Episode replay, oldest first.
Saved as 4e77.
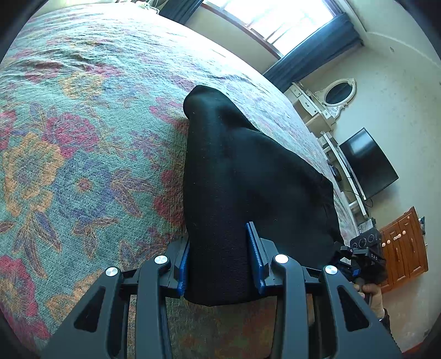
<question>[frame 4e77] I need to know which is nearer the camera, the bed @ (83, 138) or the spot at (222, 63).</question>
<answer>the bed @ (83, 138)</answer>
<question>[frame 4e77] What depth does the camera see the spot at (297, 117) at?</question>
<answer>117.5 centimetres</answer>
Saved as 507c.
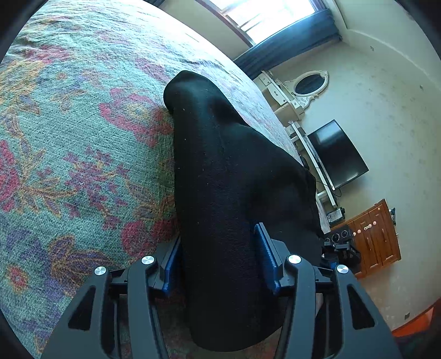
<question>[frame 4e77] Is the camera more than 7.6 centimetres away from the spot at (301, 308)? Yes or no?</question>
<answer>no</answer>
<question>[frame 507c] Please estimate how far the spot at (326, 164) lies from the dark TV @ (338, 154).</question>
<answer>19.5 centimetres</answer>
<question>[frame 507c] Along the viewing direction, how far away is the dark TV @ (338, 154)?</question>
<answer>164.9 centimetres</answer>
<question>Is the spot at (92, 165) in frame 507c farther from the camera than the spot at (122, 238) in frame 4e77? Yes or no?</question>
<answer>no</answer>
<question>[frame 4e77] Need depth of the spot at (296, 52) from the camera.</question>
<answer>204.2 centimetres</answer>
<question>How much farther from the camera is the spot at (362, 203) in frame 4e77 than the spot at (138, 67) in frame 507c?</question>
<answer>113.9 centimetres</answer>
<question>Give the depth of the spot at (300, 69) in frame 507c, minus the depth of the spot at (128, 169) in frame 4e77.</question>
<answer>227.3 centimetres</answer>
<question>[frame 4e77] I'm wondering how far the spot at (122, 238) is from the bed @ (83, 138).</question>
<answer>10.4 centimetres</answer>
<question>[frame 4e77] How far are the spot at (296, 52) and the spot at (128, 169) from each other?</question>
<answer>332.5 centimetres</answer>
